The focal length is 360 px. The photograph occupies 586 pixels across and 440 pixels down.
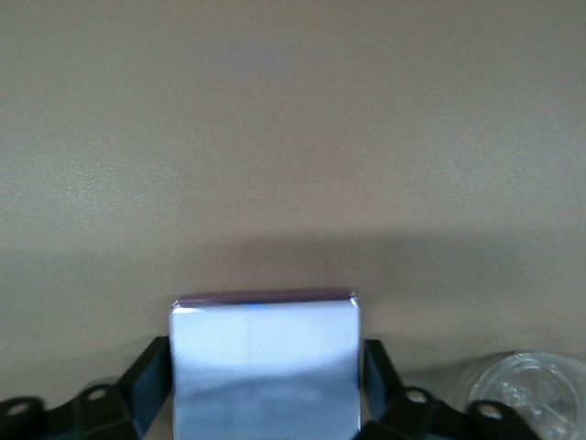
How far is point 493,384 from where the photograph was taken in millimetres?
167

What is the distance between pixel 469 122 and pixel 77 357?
0.673 feet

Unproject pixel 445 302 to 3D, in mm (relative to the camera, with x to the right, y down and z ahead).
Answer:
(70, 38, 165)

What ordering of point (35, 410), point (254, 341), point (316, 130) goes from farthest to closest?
point (316, 130), point (254, 341), point (35, 410)

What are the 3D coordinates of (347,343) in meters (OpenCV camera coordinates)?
(0.021, 0.049, 0.143)

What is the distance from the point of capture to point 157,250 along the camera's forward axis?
0.504 feet

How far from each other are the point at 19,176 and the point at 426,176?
0.585ft

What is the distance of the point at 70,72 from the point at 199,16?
60mm

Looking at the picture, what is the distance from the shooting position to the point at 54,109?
0.150 metres

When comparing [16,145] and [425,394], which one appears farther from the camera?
[16,145]

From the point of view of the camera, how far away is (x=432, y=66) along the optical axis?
0.164 metres

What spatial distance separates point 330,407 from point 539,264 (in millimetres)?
120

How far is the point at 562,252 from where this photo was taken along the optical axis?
0.169m

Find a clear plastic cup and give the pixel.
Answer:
(526, 390)

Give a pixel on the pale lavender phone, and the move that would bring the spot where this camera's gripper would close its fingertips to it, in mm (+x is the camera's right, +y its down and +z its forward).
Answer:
(265,368), offset (-1, -2, -26)

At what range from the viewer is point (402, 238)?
0.163 m

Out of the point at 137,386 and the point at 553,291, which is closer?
the point at 137,386

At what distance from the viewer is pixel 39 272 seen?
0.491ft

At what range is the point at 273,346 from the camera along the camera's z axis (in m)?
0.138
